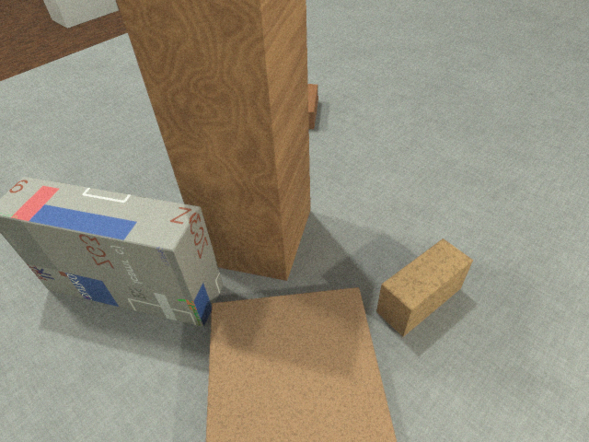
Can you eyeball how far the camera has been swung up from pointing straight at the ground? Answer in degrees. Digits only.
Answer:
43
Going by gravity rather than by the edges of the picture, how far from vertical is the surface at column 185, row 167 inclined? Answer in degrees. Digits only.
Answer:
0
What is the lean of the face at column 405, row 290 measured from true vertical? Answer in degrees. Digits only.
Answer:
90
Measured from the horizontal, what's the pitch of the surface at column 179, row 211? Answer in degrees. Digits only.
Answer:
0
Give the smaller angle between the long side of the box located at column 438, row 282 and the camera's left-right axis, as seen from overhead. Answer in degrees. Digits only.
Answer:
38
